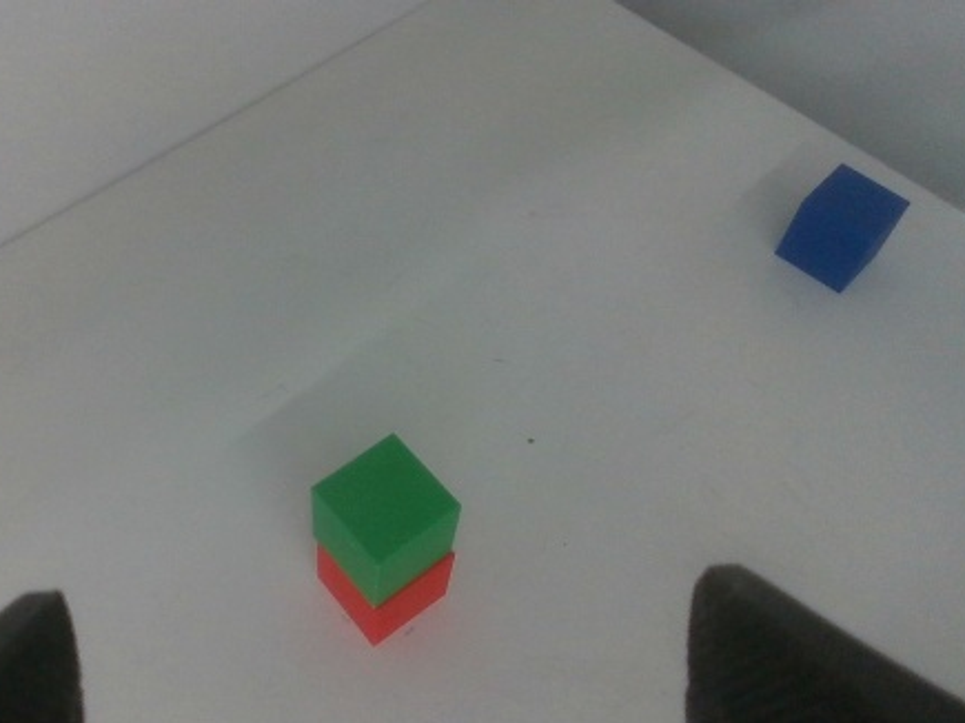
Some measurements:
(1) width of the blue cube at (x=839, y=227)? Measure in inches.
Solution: 2.1in
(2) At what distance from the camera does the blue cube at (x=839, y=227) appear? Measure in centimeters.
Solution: 62.7cm
